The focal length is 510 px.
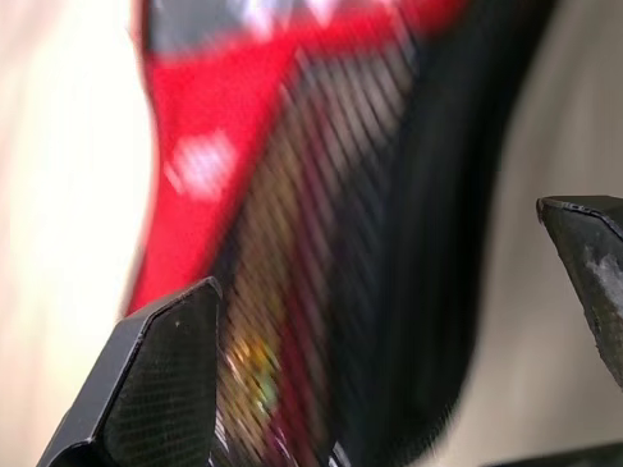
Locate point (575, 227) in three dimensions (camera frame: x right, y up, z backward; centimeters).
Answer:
(4.6, 0.1, -8.6)

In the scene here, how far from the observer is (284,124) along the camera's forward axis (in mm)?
115

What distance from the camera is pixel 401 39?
4.10 inches

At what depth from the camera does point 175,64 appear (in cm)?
15.2

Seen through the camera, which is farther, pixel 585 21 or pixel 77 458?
pixel 585 21

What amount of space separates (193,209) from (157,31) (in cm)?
7.0

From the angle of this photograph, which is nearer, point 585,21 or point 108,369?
point 108,369

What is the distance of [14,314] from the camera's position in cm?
23.0

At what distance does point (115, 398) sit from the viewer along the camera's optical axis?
6.8 centimetres

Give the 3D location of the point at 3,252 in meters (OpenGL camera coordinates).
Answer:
(-0.147, -0.009, -0.245)

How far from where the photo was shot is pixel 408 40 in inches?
4.07

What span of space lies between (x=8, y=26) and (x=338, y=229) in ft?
0.92

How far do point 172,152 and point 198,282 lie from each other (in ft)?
0.19

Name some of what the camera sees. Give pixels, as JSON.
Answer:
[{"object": "mesh", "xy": [312, 348]}]

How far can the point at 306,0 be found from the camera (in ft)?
0.40

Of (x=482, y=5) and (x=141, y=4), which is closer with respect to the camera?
(x=482, y=5)

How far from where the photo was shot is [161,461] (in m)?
0.07

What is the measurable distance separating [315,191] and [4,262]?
0.648 feet
